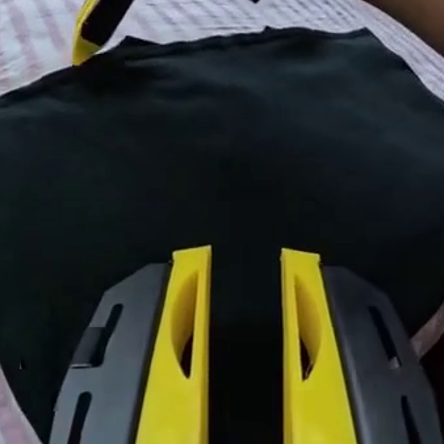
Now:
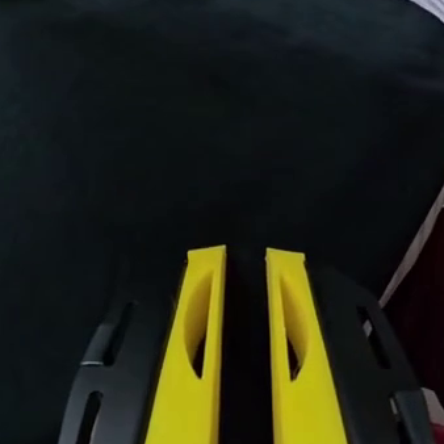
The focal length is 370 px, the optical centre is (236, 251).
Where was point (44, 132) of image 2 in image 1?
[215, 156]
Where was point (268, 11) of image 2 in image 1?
[369, 116]
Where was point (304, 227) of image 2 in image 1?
[379, 260]
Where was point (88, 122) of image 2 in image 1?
[246, 159]
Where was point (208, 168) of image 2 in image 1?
[321, 208]
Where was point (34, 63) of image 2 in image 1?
[210, 110]
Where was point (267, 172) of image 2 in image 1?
[359, 221]
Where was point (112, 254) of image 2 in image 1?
[255, 242]
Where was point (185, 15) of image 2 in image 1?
[312, 106]
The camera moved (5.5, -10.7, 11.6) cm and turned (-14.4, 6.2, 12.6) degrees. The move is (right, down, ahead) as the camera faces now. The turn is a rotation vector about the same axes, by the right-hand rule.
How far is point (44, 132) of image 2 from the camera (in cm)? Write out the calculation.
Match in image 1: (215, 156)
Lens distortion: too large to triangulate
Estimated depth ≈ 27.9 cm
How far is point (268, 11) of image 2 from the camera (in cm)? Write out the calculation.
Match in image 1: (369, 116)
Lens distortion: too large to triangulate
Estimated depth ≈ 40.7 cm
